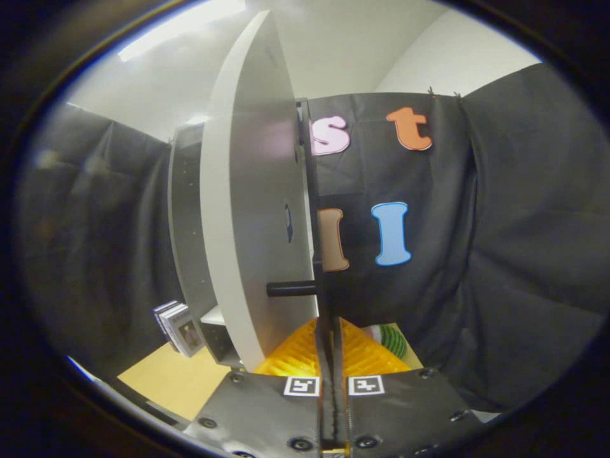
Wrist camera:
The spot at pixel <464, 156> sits 60 centimetres from the camera.
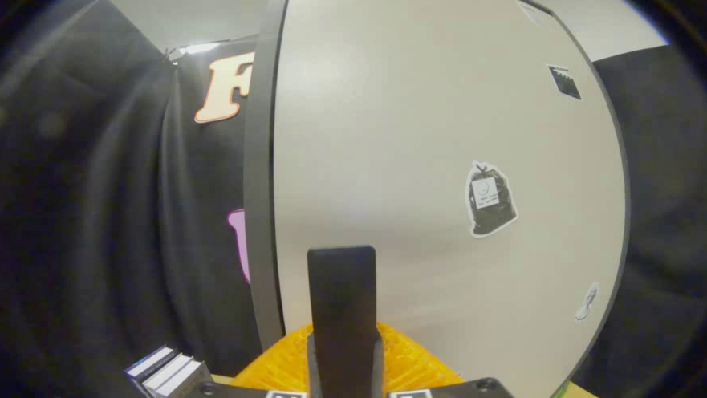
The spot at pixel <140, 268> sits 58 centimetres from the camera.
